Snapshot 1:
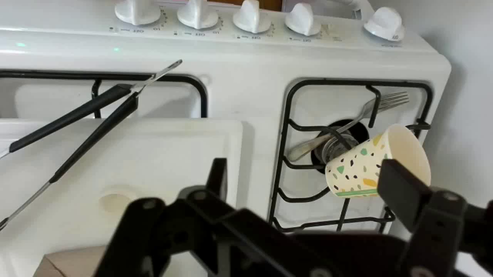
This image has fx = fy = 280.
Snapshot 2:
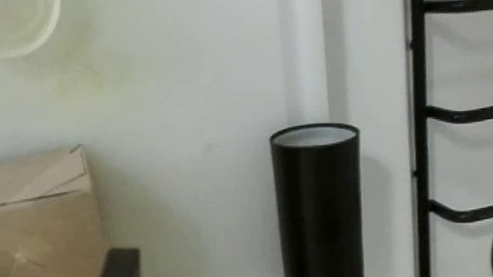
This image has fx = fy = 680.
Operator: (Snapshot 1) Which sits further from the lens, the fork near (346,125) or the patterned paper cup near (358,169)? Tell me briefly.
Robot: Probably the fork.
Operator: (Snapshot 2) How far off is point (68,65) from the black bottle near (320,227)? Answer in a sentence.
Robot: My estimate is 13 centimetres.
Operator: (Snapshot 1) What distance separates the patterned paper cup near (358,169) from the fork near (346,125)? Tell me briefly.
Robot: 9 centimetres
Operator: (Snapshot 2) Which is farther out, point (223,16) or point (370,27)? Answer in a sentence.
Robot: The farther one is point (370,27).
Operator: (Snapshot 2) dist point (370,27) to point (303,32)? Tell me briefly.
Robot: Just about 7 centimetres.
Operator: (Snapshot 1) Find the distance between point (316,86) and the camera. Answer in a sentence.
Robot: Point (316,86) sits about 38 centimetres away.
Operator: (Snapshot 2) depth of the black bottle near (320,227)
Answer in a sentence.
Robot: The black bottle near (320,227) sits about 31 centimetres away.
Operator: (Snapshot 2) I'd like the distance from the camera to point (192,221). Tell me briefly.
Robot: Approximately 33 centimetres.
